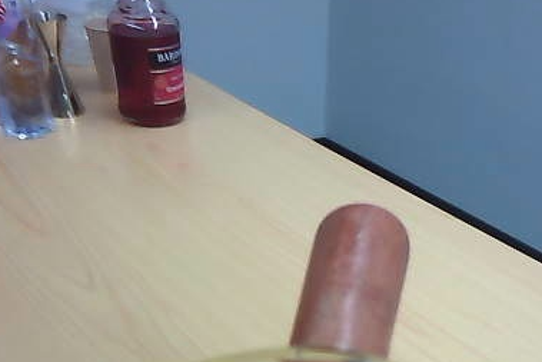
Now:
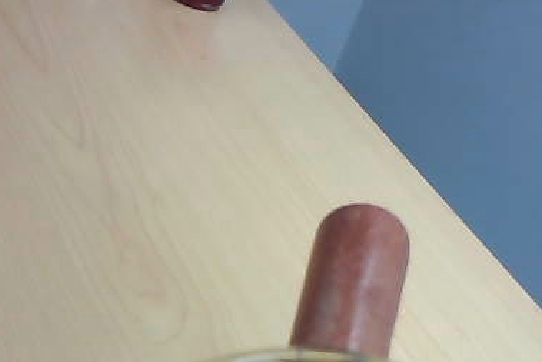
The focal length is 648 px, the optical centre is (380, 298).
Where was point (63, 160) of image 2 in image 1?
[81, 308]
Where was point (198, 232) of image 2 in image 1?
[215, 326]
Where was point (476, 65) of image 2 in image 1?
[452, 65]
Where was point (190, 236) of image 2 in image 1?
[209, 333]
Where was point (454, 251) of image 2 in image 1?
[463, 253]
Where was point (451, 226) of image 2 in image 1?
[455, 231]
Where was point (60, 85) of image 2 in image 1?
[62, 242]
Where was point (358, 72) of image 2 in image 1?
[348, 115]
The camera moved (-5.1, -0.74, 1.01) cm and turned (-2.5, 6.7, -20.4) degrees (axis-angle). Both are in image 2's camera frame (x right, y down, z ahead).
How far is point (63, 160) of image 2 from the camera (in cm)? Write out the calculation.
In image 1: (81, 308)
Lens distortion: small
Corrected for the turn = (81, 308) rotated by (2.5, -6.7, 20.4) degrees = (5, 154)
Disparity in x = 5 - 63 = -58 px
Pixels from centre = 5 - 380 = -375 px
Depth = (focal length * move right - pixels from centre * move ahead) / disparity = (648 * (-5.1) - (-375) * 1.01) / (-58) = (-3304.8 - (-378.75)) / (-58) = -2926.05 / (-58) = 50.4 cm
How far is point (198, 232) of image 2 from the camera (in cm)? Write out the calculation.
In image 1: (215, 326)
Lens distortion: small
Corrected for the turn = (215, 326) rotated by (2.5, -6.7, 20.4) degrees = (139, 224)
Disparity in x = 139 - 198 = -59 px
Pixels from centre = 139 - 380 = -241 px
Depth = (focal length * move right - pixels from centre * move ahead) / disparity = (648 * (-5.1) - (-241) * 1.01) / (-59) = (-3304.8 - (-243.41)) / (-59) = -3061.39 / (-59) = 51.9 cm
